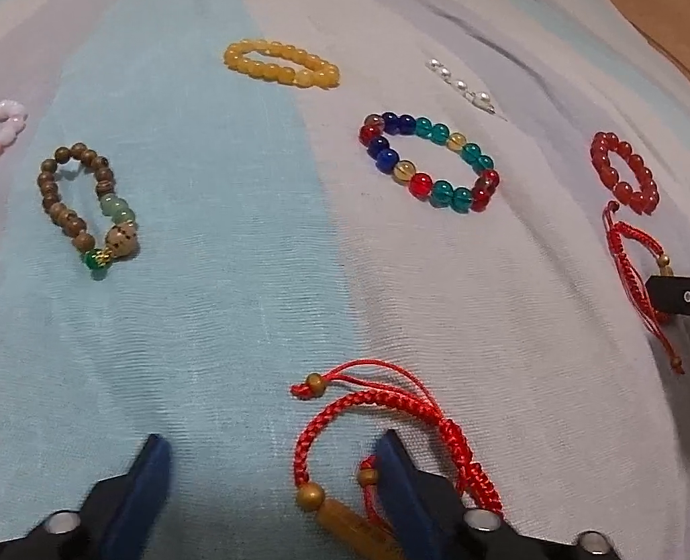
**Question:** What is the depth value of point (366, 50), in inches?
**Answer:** ~10.3 in

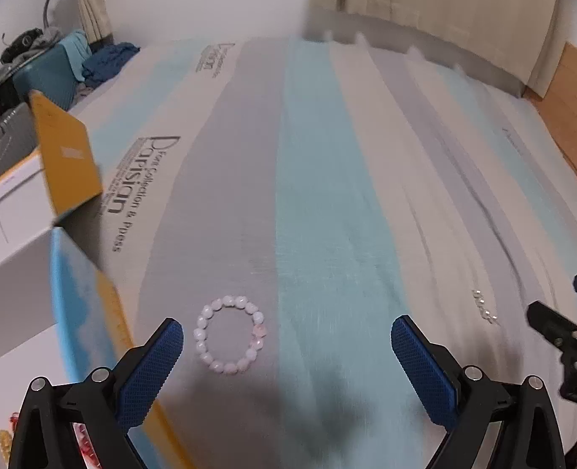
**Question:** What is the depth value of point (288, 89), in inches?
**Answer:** ~21.5 in

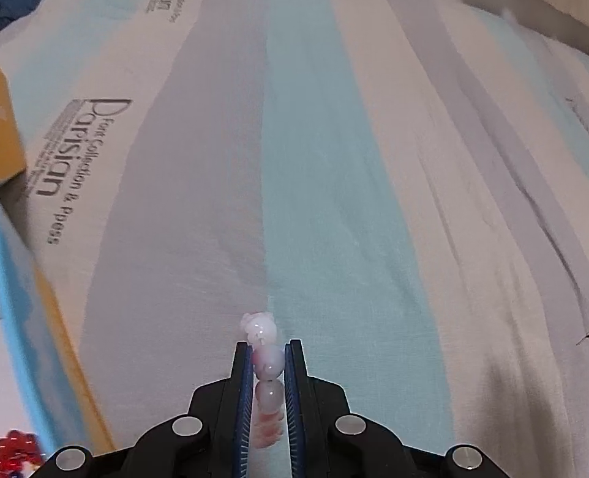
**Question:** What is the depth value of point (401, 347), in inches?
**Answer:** ~11.1 in

